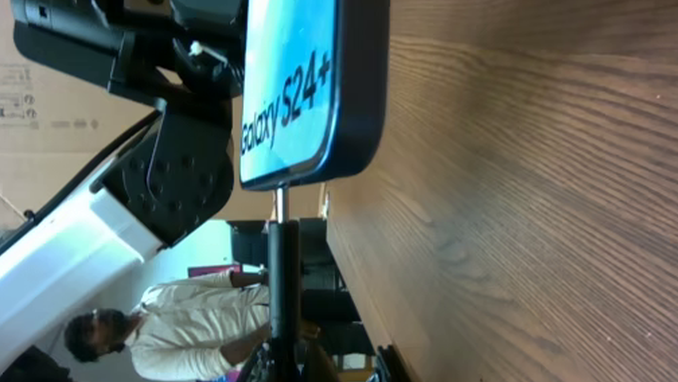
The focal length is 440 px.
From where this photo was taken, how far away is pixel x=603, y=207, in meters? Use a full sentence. From where the picture was taken, pixel x=603, y=207 is about 0.234 m away.
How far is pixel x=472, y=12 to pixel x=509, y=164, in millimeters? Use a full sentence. The straight-line distance between pixel x=472, y=12 and pixel x=509, y=164 is 121 mm.
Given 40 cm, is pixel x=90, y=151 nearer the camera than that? Nope
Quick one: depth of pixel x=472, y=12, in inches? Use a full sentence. The depth of pixel x=472, y=12 is 13.4 in.
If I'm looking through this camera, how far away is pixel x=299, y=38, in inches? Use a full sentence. The range from the camera to pixel x=299, y=38 is 3.0 in.
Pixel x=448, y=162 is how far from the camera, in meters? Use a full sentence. Looking through the camera, pixel x=448, y=162 is about 0.388 m away.
